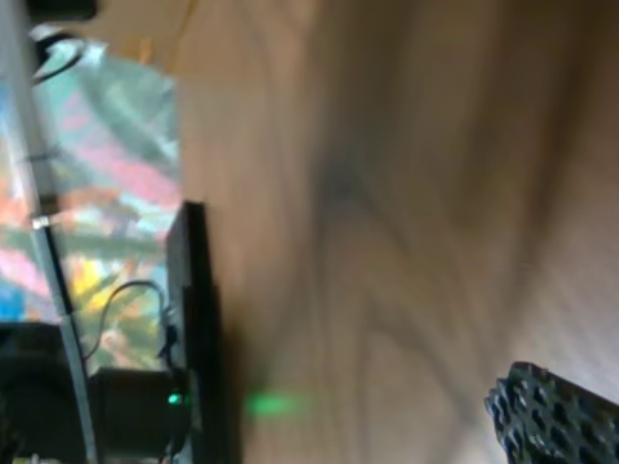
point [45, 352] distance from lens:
11.8 in
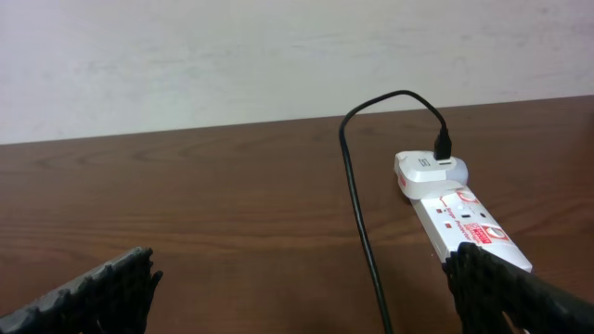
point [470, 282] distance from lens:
3.5 in
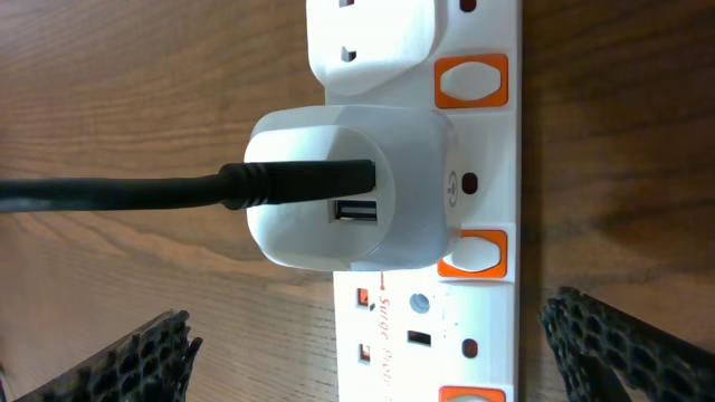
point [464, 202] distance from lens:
4.4 in
